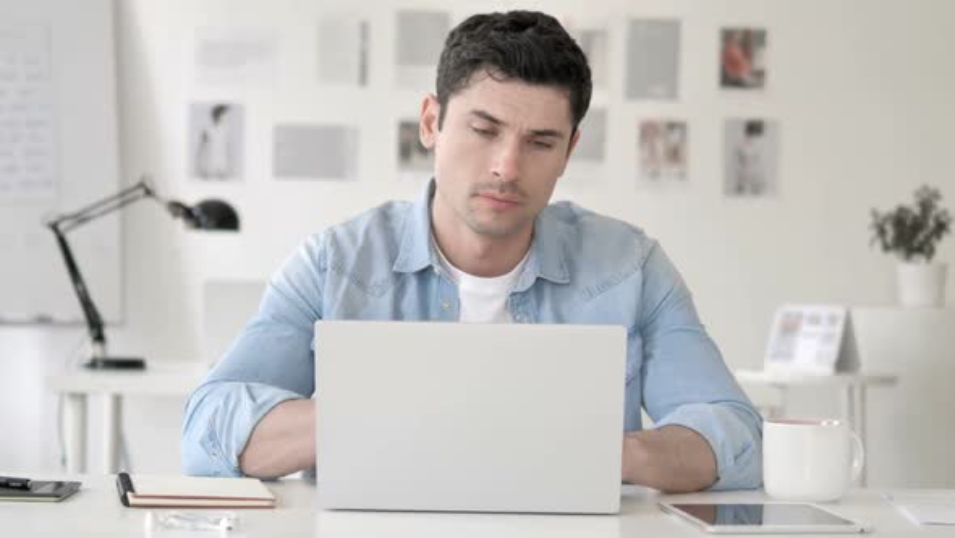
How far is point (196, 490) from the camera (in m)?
1.43
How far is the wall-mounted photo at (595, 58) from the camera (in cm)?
482.8
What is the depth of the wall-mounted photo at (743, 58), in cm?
482.8
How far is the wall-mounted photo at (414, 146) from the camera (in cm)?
480.1
